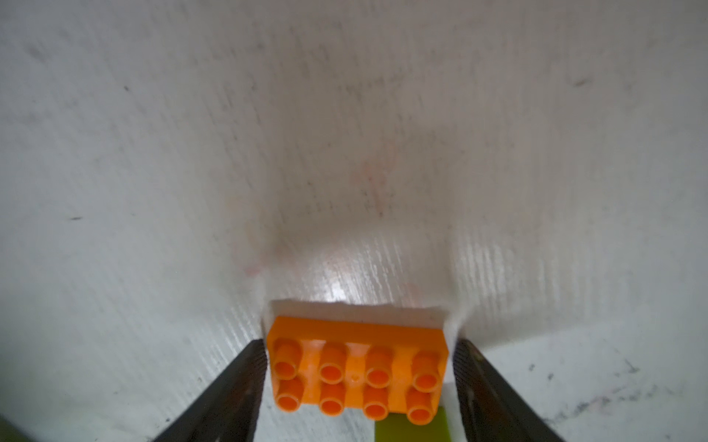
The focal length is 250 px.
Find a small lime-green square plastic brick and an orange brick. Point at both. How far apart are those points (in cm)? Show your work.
Small lime-green square plastic brick: pixel (394, 428), depth ≈ 10.3 cm
Orange brick: pixel (370, 367), depth ≈ 8.5 cm
Offset in the image plane ≈ 3.6 cm
Depth offset = 10.3 − 8.5 = 1.8 cm
Distance = √(offset in the image plane² + depth offset²) = √(3.6² + 1.8²) = 4.0 cm
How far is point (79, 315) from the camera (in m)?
0.104
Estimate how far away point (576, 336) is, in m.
0.097
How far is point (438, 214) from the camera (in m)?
0.083
